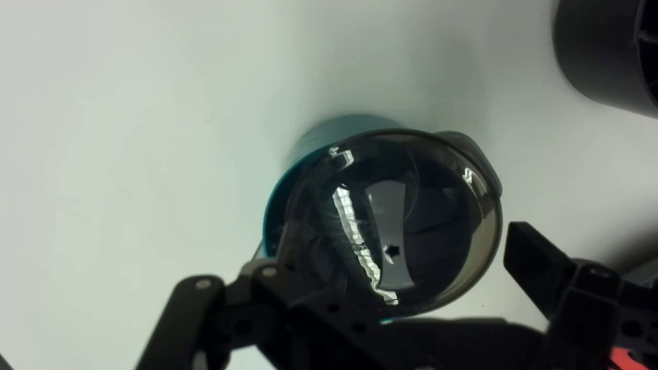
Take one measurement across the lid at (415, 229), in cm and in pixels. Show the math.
Real span ≈ 11.1 cm
Endpoints: (299, 175), (489, 263)
Span in the image = √((489 − 299)² + (263 − 175)²) = 209 px
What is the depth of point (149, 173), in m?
0.279
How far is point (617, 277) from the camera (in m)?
0.113
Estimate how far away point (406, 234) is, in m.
0.192
